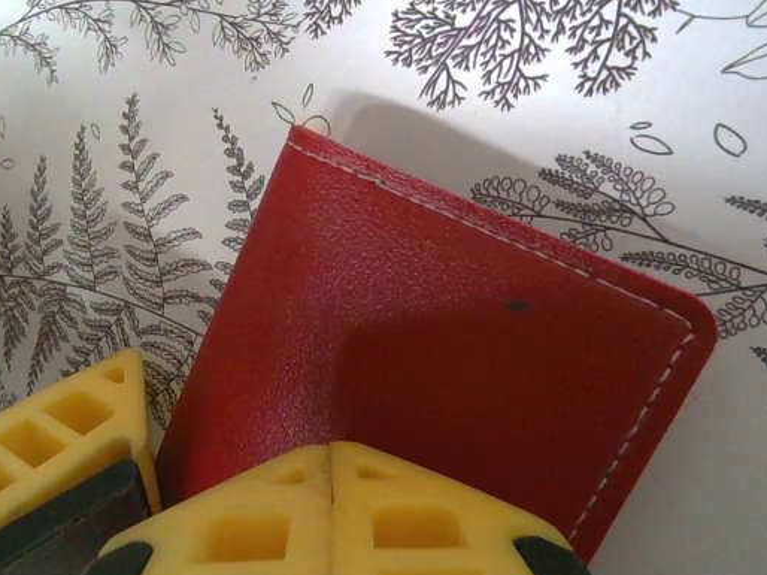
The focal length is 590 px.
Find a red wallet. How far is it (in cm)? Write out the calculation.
Location: (400, 318)
Opposite edges: (218, 308), (632, 486)
Size in the image = √((632 - 218)² + (486 - 308)²) = 451 px
Actual size ≈ 7.2 cm
Distance = focal length · actual size / size in the image = 590 · 7.2 / 451 = 9.4 cm
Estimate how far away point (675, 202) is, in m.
0.09
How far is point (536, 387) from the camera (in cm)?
8.5
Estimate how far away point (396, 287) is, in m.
0.09
